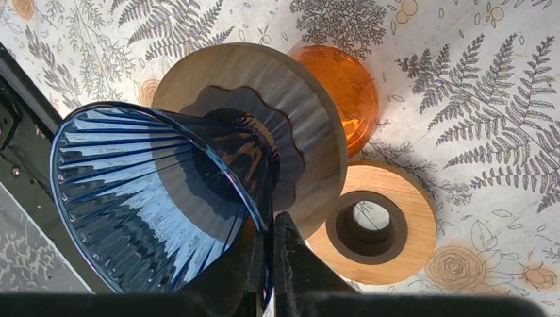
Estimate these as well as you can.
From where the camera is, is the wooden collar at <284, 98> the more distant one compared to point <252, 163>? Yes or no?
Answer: yes
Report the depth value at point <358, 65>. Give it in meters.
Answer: It's roughly 0.286 meters from the lens.
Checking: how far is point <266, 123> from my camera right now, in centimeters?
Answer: About 17.5 centimeters.
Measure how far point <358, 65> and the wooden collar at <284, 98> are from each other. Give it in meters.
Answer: approx 0.135 meters
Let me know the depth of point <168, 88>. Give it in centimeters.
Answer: Maybe 19.0 centimeters.
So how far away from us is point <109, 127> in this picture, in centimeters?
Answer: 14.4 centimeters from the camera.
